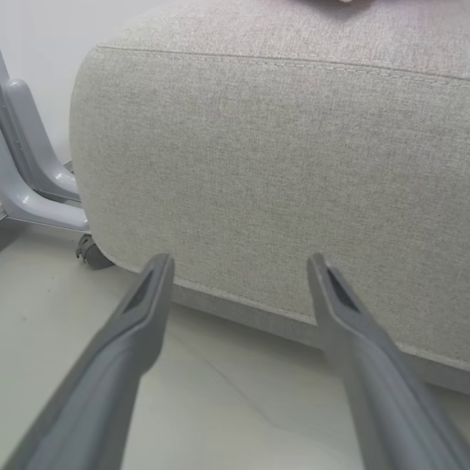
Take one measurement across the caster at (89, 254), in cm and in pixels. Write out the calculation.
Actual span ≈ 5.4 cm
Opposite edges: (79, 241), (101, 268)
Apparent span = sqrt((101 - 79)^2 + (268 - 241)^2) = 35 px
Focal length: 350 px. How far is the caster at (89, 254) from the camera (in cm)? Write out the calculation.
Distance = focal length * actual span / apparent span = 350 * 5.4 / 35 = 54.0 cm
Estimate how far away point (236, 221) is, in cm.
28.6
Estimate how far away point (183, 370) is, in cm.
42.0
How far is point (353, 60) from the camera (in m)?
0.223
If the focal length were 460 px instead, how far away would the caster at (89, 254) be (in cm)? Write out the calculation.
Distance = focal length * actual span / apparent span = 460 * 5.4 / 35 = 71.0 cm
